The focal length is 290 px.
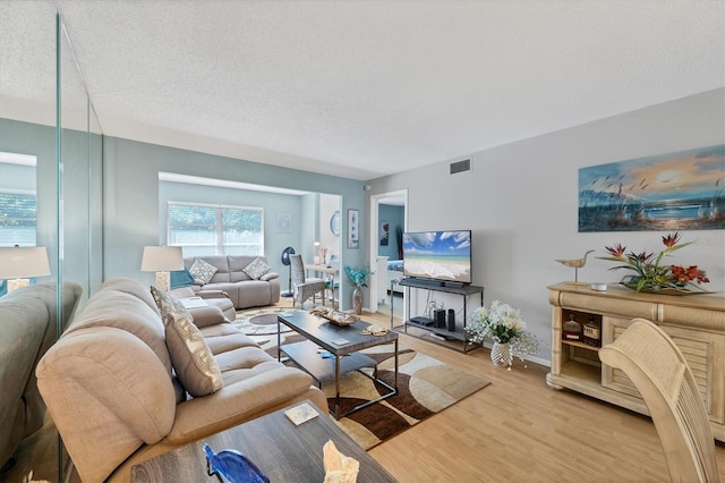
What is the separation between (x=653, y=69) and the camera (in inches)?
75.9

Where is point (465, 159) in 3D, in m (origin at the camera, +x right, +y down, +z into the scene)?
(1.36, -1.09, 3.81)

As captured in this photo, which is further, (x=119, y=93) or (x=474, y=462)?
(x=119, y=93)

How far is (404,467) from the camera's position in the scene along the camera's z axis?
169 cm

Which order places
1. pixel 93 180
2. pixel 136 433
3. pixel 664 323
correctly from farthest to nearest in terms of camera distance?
1. pixel 93 180
2. pixel 664 323
3. pixel 136 433

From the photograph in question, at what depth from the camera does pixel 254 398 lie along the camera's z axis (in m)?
1.33

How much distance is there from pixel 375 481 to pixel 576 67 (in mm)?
2520

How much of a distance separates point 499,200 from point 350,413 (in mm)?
2811

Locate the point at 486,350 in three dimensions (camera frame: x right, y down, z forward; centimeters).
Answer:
(150, 132, 348)

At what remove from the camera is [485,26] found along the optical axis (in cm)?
154

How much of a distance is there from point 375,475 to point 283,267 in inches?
270

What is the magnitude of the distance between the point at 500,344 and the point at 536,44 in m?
2.62

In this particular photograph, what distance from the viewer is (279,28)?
1564mm

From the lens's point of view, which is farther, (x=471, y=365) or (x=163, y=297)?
(x=471, y=365)

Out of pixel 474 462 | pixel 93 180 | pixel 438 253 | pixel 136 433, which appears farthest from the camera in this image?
pixel 438 253

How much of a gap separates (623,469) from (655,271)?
145 cm

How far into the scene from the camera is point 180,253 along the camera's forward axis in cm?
334

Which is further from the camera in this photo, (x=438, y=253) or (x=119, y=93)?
(x=438, y=253)

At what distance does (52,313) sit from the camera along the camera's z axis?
4.94 ft

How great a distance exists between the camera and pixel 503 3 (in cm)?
139

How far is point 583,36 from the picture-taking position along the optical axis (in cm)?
161

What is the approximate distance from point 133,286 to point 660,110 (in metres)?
4.45

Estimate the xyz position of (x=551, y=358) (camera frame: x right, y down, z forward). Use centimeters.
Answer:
(183, 114, 280)
